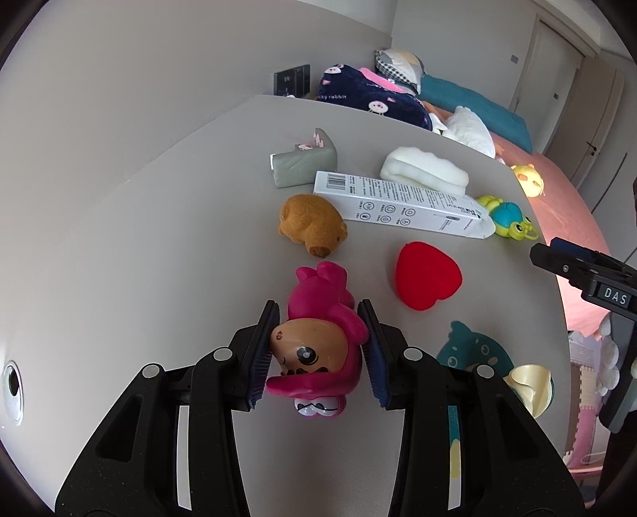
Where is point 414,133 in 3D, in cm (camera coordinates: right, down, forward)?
(14.9, -18.9, 33.2)

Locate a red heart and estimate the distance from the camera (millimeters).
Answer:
(428, 278), 139 millimeters

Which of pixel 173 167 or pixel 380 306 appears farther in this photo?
pixel 173 167

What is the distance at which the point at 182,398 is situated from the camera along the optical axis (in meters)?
0.061

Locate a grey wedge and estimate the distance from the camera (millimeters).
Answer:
(305, 167), 196 millimeters

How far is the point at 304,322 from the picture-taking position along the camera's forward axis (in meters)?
0.090

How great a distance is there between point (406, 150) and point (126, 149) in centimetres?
30.3

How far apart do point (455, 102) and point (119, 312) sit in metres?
2.029

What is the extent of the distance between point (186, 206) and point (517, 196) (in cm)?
41.7

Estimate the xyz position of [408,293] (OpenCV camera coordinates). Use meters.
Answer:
(0.053, 0.024, 0.139)

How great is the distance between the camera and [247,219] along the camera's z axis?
0.186 meters

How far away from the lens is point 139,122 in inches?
7.49

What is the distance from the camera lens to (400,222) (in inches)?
7.51

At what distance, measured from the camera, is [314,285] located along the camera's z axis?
10.5 cm

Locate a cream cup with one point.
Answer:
[528,382]

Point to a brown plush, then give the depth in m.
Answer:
(313, 223), 0.153 m

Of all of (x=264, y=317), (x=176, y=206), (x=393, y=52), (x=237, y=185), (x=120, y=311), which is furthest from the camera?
(x=393, y=52)

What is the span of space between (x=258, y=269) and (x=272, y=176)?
107mm

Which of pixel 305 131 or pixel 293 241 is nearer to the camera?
pixel 293 241

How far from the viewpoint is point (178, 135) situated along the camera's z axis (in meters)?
0.261

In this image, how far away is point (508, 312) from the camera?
0.496 feet

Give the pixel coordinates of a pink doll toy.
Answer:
[319,342]

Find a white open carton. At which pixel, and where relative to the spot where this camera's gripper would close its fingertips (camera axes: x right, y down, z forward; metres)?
[402, 205], offset (0.063, -0.071, 0.045)
